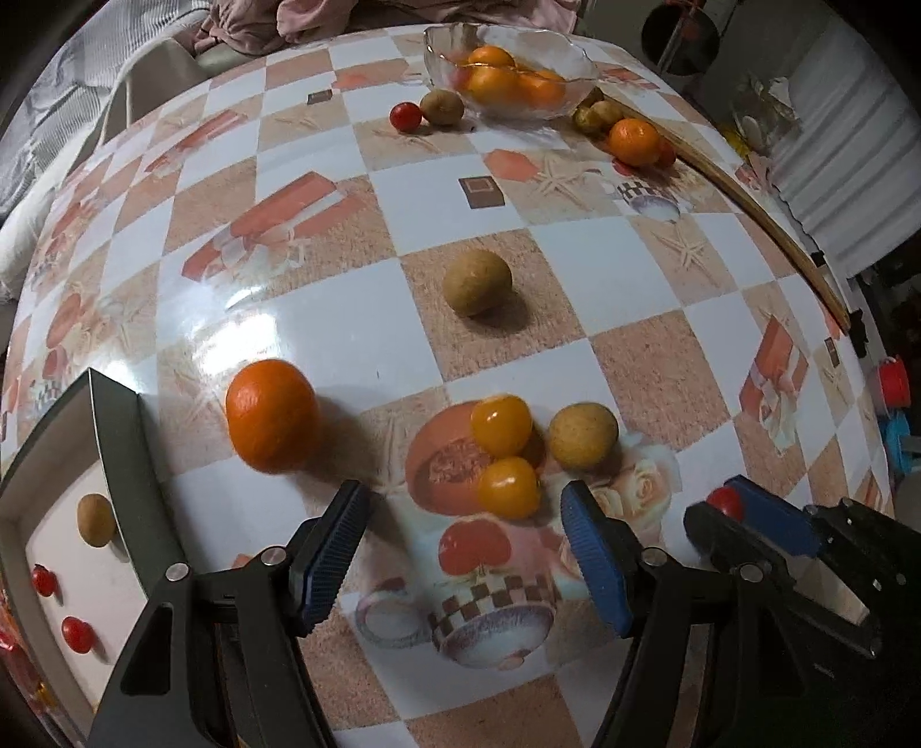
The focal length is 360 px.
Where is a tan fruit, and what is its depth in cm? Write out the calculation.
Location: (583, 432)
Edge pixels: (556, 460), (607, 409)
Size in the image = √((607 − 556)² + (460 − 409)²) = 72 px
Physical size ≈ 2.5 cm
Depth = focal length × physical size ÷ size in the image = 360 × 2.5 ÷ 72 = 12.5 cm
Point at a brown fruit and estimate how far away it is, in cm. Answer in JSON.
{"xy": [478, 279], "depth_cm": 12.6}
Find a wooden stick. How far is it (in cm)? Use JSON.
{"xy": [685, 152], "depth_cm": 19.5}
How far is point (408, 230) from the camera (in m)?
0.155
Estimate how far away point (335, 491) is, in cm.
12.2
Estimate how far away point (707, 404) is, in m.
0.146
